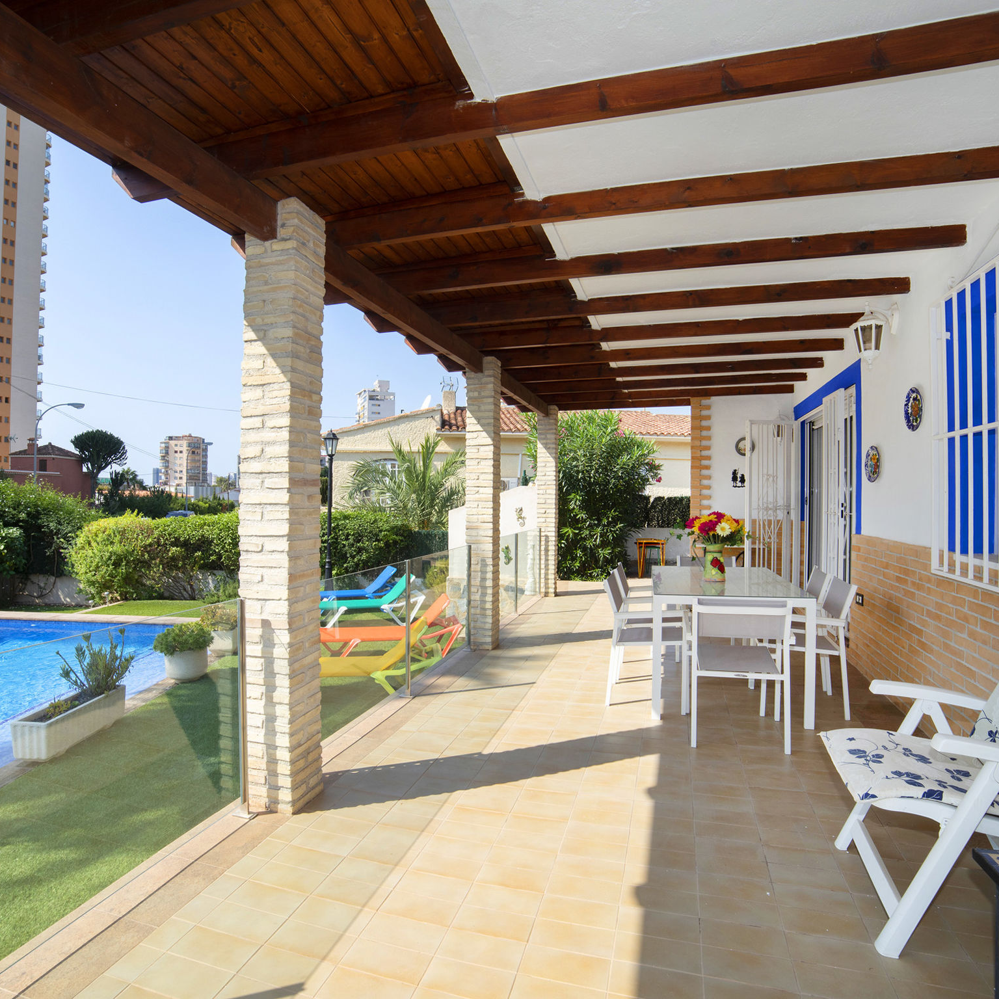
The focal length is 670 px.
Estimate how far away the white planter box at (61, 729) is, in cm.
210.4
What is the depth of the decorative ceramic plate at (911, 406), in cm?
433.2
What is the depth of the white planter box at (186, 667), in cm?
272.1
